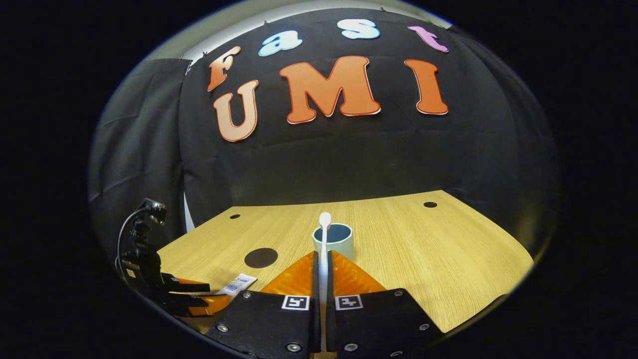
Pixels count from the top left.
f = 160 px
Do you think the spot at (326,174) or the spot at (318,79) is closer to the camera? -> spot at (318,79)
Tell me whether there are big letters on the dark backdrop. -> Yes, there are.
closer to camera: the coaster at (261,257) or the spot at (283,189)? -> coaster at (261,257)
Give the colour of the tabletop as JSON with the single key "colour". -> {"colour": "light brown"}
depth from camera for the spot at (373,236)
I need it in millimeters. -> 390
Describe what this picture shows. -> A fisheye view over a gripper shows a wooden table with a cup and a dark round disc on it, in front of a black curtain with colourful letters spelling "Fast UMI".
i need the depth for the table at (438,249)
I need it in millimeters. -> 259
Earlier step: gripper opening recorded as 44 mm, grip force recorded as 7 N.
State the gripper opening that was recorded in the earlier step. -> The recorded gripper opening was 44 mm.
